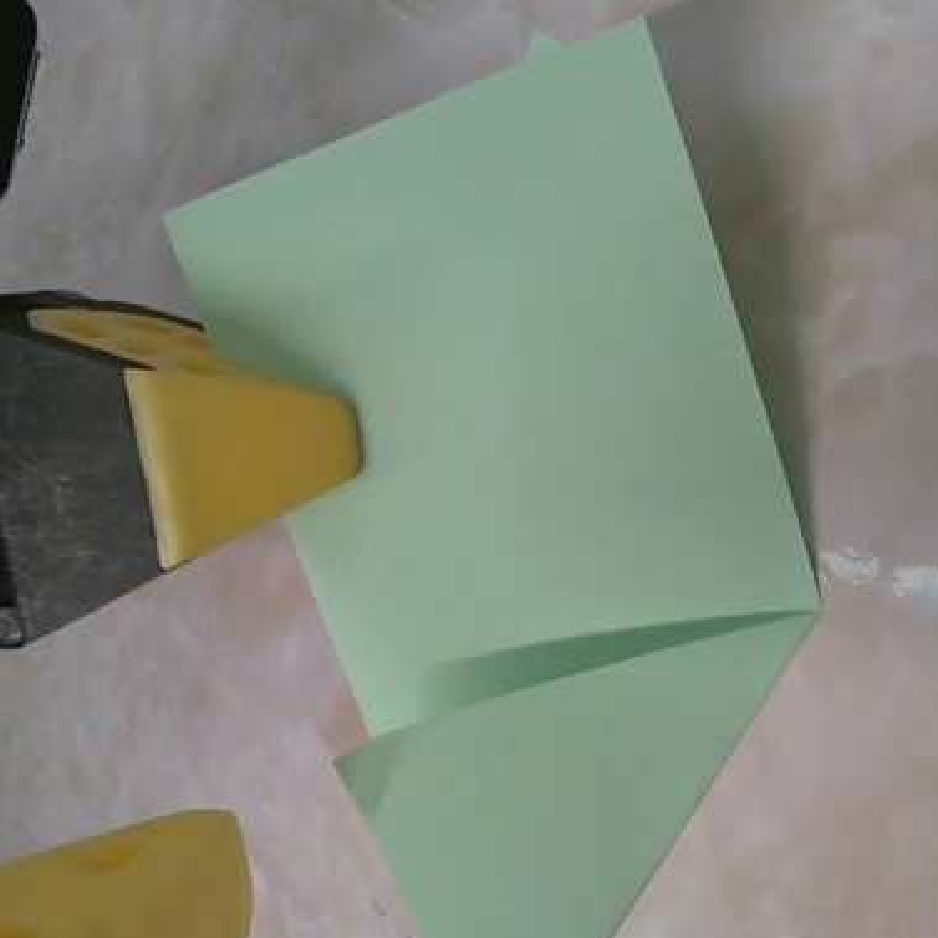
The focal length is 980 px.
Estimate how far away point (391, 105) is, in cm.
27.2
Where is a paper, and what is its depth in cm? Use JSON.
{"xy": [563, 588], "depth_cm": 17.9}
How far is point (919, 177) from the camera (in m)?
0.16
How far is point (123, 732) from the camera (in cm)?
35.7
